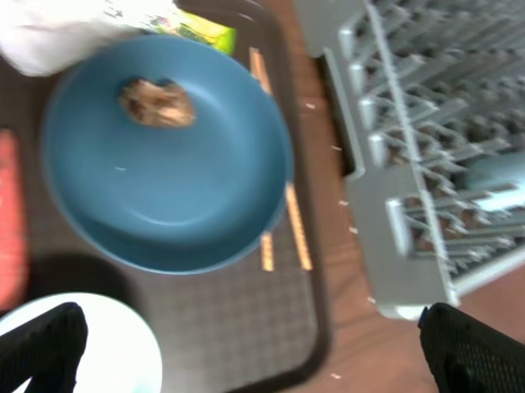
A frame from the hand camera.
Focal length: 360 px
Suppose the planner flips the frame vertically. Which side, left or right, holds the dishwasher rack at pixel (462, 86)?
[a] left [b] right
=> b
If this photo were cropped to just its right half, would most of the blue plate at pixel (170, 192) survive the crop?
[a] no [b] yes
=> a
